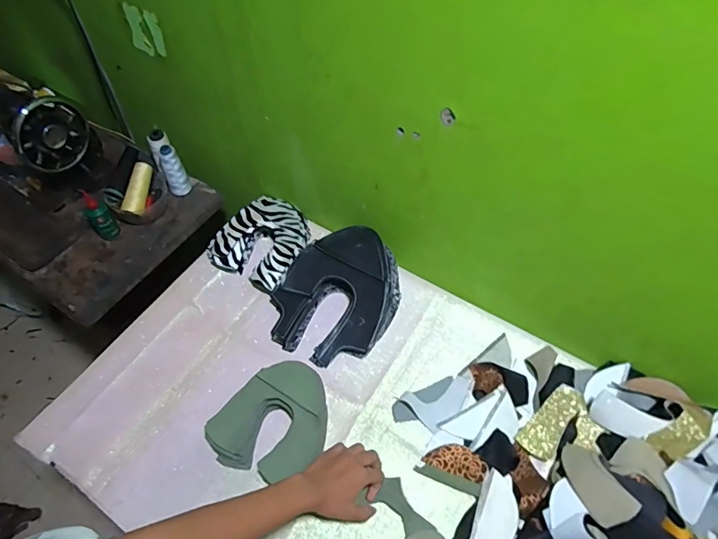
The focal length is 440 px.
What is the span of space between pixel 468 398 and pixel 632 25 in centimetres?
51.6

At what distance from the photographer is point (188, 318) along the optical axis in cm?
77.5

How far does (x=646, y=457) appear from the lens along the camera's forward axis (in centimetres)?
61.7

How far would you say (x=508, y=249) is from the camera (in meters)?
0.692

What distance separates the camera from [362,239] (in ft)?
2.535

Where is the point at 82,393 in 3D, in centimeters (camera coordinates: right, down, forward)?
(-45.3, 20.2, 67.9)

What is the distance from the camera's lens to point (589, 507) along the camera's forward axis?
22.87 inches

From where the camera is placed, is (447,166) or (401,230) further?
(401,230)

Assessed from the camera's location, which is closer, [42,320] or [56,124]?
[56,124]

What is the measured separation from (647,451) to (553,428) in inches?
4.49

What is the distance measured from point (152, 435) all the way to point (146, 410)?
0.142 feet

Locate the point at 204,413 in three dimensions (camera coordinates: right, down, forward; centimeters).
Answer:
(-25.5, 23.6, 69.6)

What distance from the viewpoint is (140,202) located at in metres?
0.887

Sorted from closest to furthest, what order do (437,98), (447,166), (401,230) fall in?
(437,98) → (447,166) → (401,230)

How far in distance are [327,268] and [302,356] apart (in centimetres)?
16.1

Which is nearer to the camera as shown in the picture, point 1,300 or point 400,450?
point 400,450

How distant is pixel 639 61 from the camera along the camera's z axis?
1.439 feet

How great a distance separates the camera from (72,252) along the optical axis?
0.863 meters

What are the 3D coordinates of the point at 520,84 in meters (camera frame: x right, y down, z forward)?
(0.176, -0.202, 0.513)

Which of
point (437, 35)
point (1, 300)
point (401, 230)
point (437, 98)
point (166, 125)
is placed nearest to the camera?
point (437, 35)

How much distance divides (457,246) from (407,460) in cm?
34.5

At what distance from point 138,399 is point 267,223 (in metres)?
0.379

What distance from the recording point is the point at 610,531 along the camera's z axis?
0.571 m
